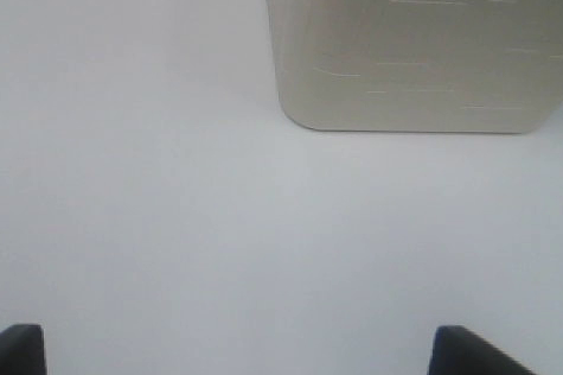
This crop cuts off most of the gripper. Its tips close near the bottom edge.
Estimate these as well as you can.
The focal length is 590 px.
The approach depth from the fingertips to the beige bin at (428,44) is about 28.2 cm.
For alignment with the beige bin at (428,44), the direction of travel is right.
